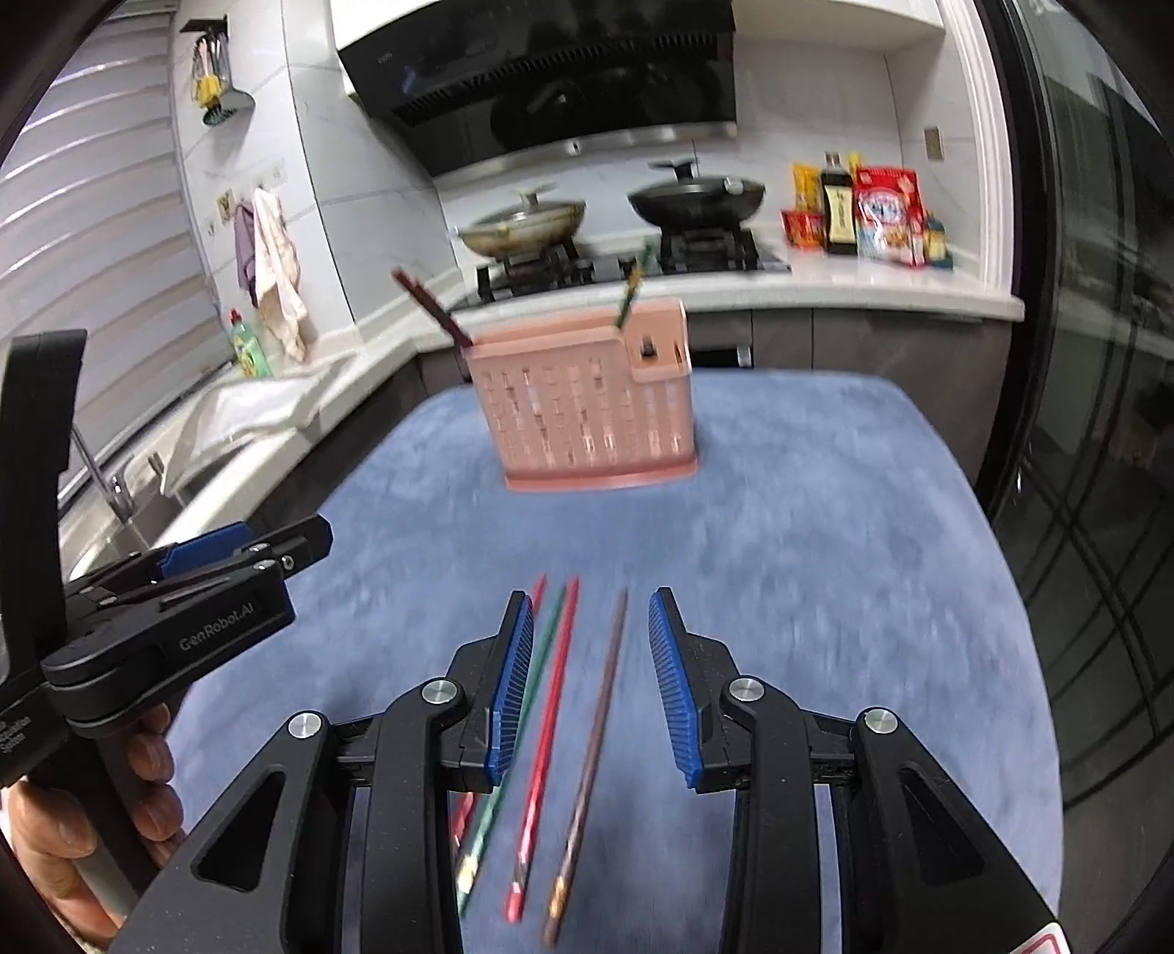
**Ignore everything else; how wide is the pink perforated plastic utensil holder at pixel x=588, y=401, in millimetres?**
181 mm

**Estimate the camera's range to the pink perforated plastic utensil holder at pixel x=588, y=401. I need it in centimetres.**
Somewhere near 36.8 cm.

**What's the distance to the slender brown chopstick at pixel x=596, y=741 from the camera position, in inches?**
I'd say 9.2 in.

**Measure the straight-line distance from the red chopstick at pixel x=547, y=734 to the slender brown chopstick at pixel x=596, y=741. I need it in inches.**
roughly 1.1 in

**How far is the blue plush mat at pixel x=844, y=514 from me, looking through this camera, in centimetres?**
33.2 cm.

